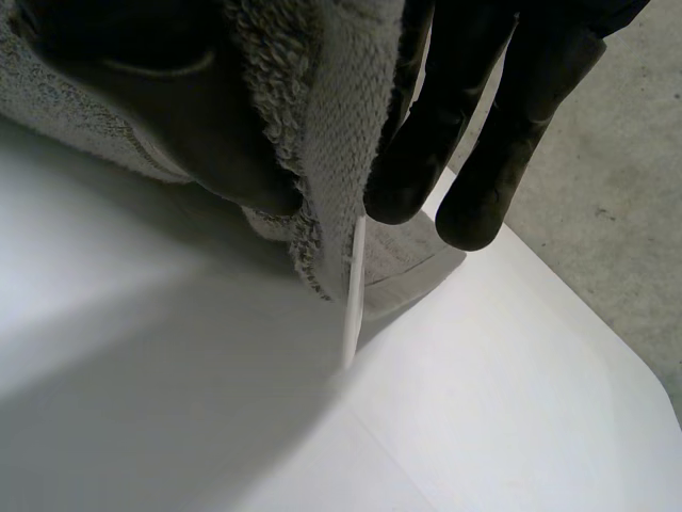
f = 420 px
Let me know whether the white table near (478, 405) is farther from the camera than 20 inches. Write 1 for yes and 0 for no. 0
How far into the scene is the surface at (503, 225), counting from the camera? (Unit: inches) approx. 25.6 inches
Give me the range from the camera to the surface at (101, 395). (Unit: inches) approx. 5.4 inches
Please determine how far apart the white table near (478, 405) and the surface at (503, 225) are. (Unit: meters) approx. 0.447 meters
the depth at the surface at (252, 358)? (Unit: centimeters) approx. 18.1 centimeters
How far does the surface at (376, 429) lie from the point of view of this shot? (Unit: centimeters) approx. 19.6 centimeters
